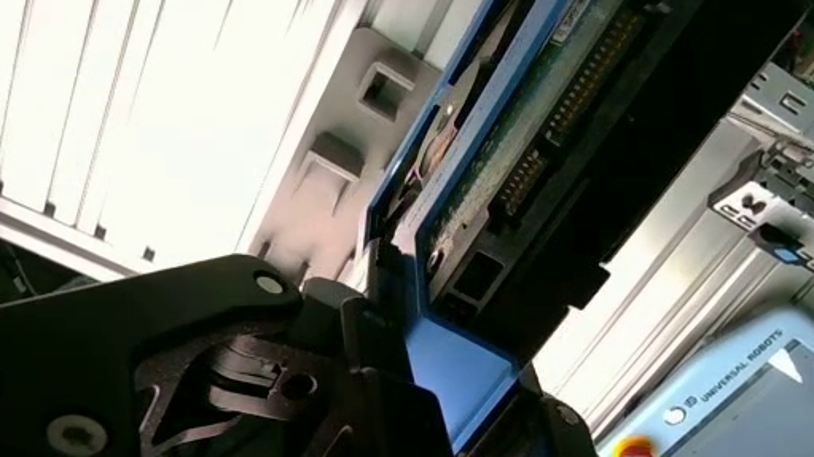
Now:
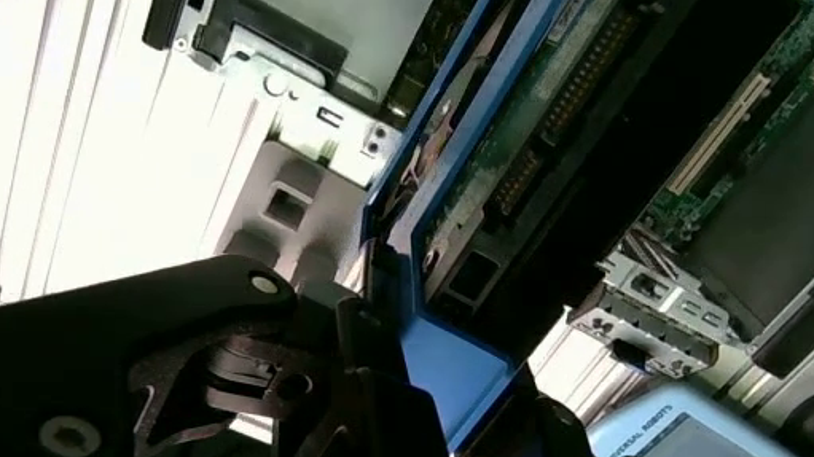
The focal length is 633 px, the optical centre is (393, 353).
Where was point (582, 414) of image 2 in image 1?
[675, 349]
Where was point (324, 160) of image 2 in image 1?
[419, 51]
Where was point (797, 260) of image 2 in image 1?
out of view
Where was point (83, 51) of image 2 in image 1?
out of view
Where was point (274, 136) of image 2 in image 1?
[367, 22]
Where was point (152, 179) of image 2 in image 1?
[228, 75]
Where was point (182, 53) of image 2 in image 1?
out of view
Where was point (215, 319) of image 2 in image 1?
on the gripper
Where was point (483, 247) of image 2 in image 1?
moved
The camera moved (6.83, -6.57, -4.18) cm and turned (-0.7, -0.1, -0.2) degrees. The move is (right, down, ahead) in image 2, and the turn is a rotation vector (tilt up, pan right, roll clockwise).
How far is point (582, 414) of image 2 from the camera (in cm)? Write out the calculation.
Match in image 1: (675, 349)
Lens distortion: small
Corrected for the turn = (675, 349) rotated by (0.7, 0.1, 0.2) degrees = (676, 342)
Disparity in x = 676 − 582 = 94 px
Pixels from centre = 676 − 393 = 283 px
Depth = (focal length × move right − pixels from centre × move ahead) / disparity = (633 × 6.83 − 283 × (-4.18)) / 94 = (4323.39 − (-1182.94)) / 94 = 5506.33 / 94 = 58.6 cm
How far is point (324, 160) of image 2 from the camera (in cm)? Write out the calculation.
Match in image 1: (419, 51)
Lens distortion: small
Corrected for the turn = (419, 51) rotated by (0.7, 0.1, 0.2) degrees = (421, 42)
Disparity in y = 42 − 160 = -118 px
Pixels from centre = 42 − 353 = -311 px
Depth = (focal length × move down − pixels from centre × move ahead) / disparity = (633 × (-6.57) − (-311) × (-4.18)) / (-118) = (-4158.81 − 1299.98) / (-118) = -5458.79 / (-118) = 46.3 cm
